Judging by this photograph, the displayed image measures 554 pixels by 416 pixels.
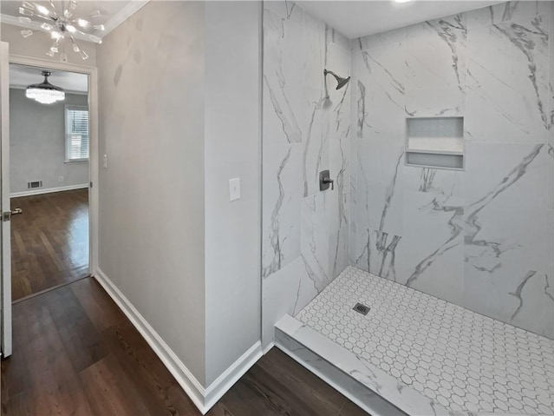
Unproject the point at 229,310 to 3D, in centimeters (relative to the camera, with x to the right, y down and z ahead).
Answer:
(-28, 61, 169)

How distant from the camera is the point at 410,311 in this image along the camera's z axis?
232 centimetres

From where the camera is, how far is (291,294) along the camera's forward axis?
2.20 metres

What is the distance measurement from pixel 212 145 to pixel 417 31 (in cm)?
207

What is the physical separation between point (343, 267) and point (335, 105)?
1.61 m

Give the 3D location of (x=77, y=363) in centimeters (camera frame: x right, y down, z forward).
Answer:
(-131, 102, 186)

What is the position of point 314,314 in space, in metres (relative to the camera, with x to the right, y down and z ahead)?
(0.30, 0.86, 2.28)

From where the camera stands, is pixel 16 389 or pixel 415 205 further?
pixel 415 205

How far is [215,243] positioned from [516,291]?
88.1 inches

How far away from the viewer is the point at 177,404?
160 cm

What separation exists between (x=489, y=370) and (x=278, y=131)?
1.99 metres

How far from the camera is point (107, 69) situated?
2422 mm

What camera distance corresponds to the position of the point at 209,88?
141 centimetres

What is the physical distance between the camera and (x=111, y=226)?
2577 millimetres

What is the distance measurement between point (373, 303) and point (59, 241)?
410 centimetres

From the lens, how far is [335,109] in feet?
8.35

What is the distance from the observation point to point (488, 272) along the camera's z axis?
2.22 meters

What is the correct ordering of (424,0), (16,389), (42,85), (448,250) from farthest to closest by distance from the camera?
1. (42,85)
2. (448,250)
3. (424,0)
4. (16,389)

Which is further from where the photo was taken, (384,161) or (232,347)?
(384,161)

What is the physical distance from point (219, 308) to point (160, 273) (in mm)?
552

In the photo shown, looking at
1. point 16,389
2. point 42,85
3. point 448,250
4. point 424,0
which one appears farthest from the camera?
point 42,85

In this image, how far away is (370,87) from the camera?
105 inches

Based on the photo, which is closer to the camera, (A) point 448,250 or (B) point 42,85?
(A) point 448,250
